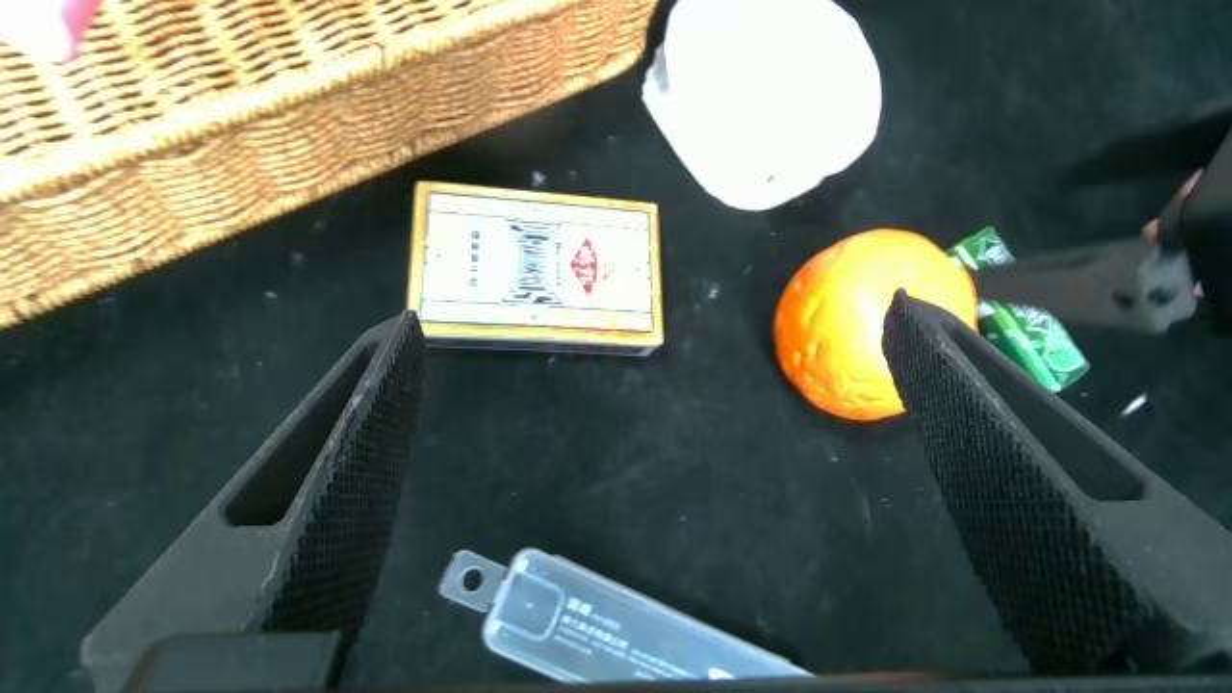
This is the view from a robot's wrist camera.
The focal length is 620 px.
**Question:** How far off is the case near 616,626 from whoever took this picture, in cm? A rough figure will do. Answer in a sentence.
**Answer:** The distance between the lens and the case near 616,626 is 21 cm.

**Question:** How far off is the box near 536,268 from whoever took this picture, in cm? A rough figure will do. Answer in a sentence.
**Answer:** The distance between the lens and the box near 536,268 is 24 cm.

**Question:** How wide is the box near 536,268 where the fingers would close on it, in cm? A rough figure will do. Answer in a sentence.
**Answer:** Width-wise, the box near 536,268 comes in at 6 cm.

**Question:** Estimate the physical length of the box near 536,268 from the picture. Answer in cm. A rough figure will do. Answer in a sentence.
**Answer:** In the real world, the longest dimension of the box near 536,268 is about 10 cm.

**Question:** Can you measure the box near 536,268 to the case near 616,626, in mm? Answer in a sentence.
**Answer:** The vector from the box near 536,268 to the case near 616,626 has a length of 133 mm.

